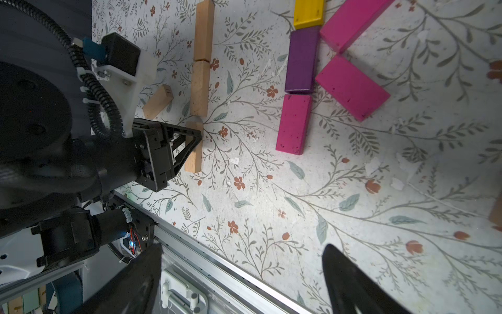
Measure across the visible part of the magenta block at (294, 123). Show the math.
Actual size ≈ 2.9 cm
Edges: (280, 121), (307, 125)
Apparent size = √((307 − 280)² + (125 − 121)²) = 27 px
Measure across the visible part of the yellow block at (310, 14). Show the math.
Actual size ≈ 2.9 cm
Edges: (294, 14), (323, 14)
Apparent size = 323 − 294 = 29 px
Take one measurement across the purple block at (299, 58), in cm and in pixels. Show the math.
Actual size ≈ 2.9 cm
Edges: (288, 57), (316, 60)
Apparent size = √((316 − 288)² + (60 − 57)²) = 28 px
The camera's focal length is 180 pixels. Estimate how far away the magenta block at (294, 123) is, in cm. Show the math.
Distance from the camera = focal length × actual size / apparent size = 180 × 2.9 / 27 = 19.3 cm
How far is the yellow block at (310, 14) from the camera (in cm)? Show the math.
Distance from the camera = focal length × actual size / apparent size = 180 × 2.9 / 29 = 18.0 cm
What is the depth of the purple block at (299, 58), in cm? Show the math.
Distance from the camera = focal length × actual size / apparent size = 180 × 2.9 / 28 = 18.6 cm
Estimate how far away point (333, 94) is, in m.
0.173
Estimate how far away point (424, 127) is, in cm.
15.1
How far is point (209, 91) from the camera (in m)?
0.276
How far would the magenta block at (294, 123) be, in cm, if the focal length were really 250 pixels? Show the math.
Distance from the camera = focal length × actual size / apparent size = 250 × 2.9 / 27 = 26.9 cm
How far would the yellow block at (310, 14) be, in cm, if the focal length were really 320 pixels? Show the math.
Distance from the camera = focal length × actual size / apparent size = 320 × 2.9 / 29 = 32.0 cm
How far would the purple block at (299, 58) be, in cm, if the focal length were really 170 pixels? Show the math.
Distance from the camera = focal length × actual size / apparent size = 170 × 2.9 / 28 = 17.6 cm
